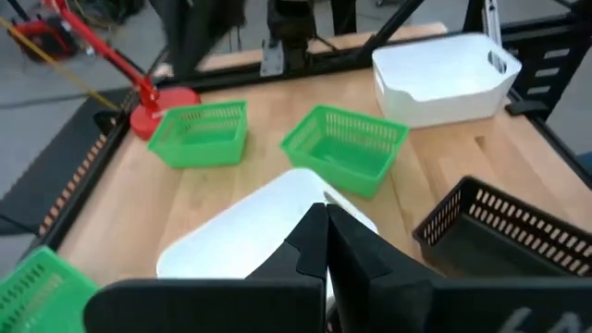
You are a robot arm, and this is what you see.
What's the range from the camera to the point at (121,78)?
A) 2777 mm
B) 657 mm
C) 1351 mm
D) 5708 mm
A)
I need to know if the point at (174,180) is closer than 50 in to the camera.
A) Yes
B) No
A)
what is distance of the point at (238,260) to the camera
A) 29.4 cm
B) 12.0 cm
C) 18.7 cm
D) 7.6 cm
A)
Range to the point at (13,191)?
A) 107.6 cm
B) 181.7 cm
B)
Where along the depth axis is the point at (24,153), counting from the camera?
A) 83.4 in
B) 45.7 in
A)
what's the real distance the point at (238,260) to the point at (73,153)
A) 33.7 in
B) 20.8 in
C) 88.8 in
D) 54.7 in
C)
